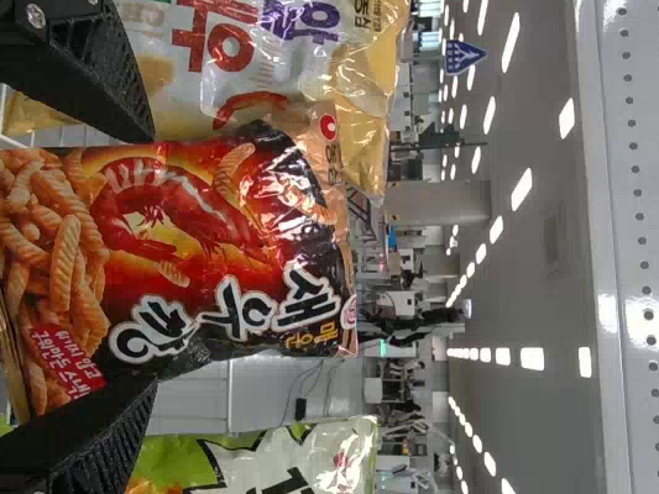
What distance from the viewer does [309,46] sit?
312 mm

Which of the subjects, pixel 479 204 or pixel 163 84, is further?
pixel 479 204

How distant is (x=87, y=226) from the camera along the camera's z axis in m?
0.257

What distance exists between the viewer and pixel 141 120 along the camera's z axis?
155mm

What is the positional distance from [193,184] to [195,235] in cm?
2.7

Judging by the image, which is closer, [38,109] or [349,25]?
[38,109]

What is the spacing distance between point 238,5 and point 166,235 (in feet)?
0.505

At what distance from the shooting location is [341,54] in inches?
12.39

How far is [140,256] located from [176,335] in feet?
0.156

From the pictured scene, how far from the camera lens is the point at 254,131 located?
11.06 inches

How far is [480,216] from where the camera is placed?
19.855 ft

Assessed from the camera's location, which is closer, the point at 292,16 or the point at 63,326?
the point at 63,326

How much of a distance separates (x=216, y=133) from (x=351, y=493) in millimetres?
248

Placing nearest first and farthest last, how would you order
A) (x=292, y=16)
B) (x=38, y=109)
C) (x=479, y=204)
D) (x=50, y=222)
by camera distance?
(x=50, y=222)
(x=38, y=109)
(x=292, y=16)
(x=479, y=204)

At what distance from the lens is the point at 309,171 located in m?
0.285

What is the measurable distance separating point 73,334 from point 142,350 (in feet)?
0.119

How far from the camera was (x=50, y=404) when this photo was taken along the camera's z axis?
0.869 ft

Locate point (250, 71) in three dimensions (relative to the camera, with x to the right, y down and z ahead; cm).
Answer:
(-4.8, -10.7, 30.0)

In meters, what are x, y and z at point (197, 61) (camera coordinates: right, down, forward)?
(-0.078, -0.111, 0.293)

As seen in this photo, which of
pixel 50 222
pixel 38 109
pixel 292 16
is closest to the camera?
pixel 50 222

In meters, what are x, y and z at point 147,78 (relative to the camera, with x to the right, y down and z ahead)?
(-0.105, -0.098, 0.287)

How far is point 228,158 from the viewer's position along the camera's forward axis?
0.878 ft

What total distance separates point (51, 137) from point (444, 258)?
6.512 meters
